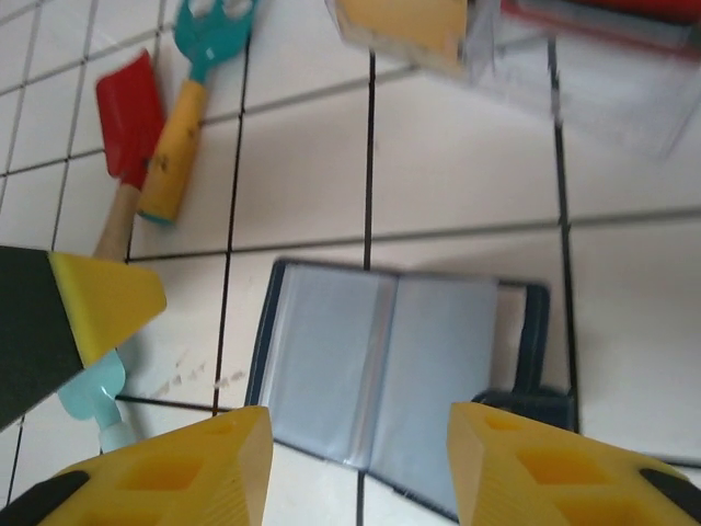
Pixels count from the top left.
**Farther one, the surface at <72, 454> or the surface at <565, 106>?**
surface at <72, 454>

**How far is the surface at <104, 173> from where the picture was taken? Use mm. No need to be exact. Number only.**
360

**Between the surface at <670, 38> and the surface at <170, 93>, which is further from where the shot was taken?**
surface at <170, 93>

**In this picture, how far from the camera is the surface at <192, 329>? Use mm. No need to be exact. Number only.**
286

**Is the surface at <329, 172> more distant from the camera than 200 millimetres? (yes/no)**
yes

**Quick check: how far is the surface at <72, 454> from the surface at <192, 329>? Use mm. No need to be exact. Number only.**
139

